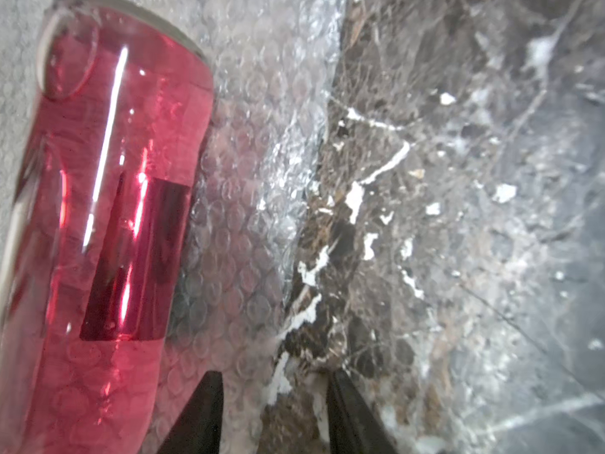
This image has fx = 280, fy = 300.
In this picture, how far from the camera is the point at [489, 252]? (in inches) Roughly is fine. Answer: The point at [489, 252] appears at a camera distance of 4 in.
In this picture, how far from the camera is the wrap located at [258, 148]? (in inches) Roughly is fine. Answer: The wrap located at [258, 148] appears at a camera distance of 4 in.
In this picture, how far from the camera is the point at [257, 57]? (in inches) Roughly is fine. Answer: The point at [257, 57] appears at a camera distance of 5 in.
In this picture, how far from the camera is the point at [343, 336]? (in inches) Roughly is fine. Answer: The point at [343, 336] appears at a camera distance of 4 in.
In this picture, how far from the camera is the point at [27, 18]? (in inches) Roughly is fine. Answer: The point at [27, 18] appears at a camera distance of 6 in.
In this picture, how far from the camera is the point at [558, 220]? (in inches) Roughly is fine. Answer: The point at [558, 220] appears at a camera distance of 4 in.
